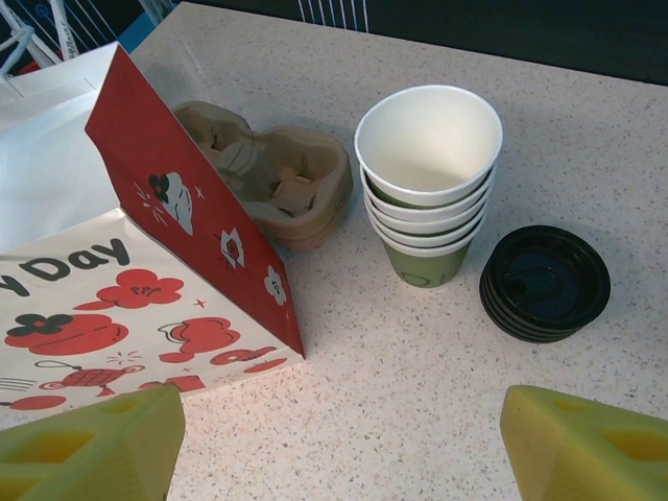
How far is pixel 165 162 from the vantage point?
0.23 metres

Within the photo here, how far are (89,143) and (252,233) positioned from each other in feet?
0.57

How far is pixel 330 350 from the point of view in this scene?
0.38m

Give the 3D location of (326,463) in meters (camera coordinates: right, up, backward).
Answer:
(-0.008, -0.175, -0.339)

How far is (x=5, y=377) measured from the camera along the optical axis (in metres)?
0.26

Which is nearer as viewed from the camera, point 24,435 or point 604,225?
point 24,435

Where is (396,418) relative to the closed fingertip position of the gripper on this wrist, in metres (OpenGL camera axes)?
(0.050, -0.104, -0.252)

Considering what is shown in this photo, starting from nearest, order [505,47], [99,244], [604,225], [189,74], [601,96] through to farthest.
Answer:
[99,244]
[604,225]
[601,96]
[505,47]
[189,74]

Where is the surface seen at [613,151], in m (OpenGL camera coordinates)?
(0.289, 0.107, -0.422)

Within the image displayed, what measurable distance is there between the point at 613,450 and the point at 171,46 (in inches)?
30.47

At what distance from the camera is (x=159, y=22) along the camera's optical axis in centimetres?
75.9

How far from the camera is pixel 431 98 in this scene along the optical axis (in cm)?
27.0

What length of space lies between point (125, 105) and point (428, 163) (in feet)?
0.65

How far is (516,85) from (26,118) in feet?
1.60

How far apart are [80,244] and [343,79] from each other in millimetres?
462

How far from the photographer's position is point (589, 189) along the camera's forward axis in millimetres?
408

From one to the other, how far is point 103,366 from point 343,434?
0.20 m

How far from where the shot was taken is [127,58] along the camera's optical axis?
209 millimetres

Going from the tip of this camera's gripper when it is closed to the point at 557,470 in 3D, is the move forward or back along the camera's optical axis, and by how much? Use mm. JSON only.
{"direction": "back", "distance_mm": 22}

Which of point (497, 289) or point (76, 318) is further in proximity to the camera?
point (497, 289)

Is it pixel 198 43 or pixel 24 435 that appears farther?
pixel 198 43

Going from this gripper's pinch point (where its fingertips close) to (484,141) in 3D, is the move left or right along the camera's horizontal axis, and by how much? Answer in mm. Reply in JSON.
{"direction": "right", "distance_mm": 92}

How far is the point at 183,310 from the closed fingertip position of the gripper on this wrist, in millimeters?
169

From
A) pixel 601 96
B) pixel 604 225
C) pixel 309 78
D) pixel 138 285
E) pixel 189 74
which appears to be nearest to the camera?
pixel 138 285

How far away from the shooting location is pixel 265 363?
361 millimetres

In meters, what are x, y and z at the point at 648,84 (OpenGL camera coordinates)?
(0.350, 0.191, -0.452)

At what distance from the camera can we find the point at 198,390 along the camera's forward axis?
38.1 cm
